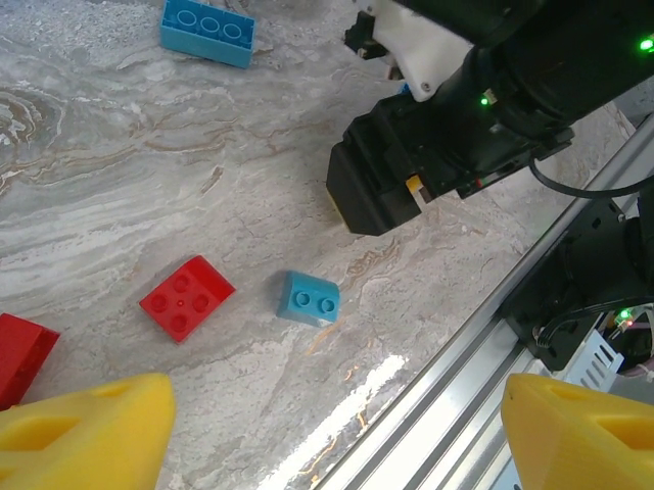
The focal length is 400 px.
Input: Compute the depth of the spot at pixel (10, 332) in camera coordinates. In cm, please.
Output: 18.5cm
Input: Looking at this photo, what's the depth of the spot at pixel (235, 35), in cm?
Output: 29.8cm
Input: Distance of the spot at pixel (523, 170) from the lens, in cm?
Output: 38.7cm
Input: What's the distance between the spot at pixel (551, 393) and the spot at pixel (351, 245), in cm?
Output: 22.4cm
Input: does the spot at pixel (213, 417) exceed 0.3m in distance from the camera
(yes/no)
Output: no
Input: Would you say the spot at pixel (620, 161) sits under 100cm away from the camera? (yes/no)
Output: yes
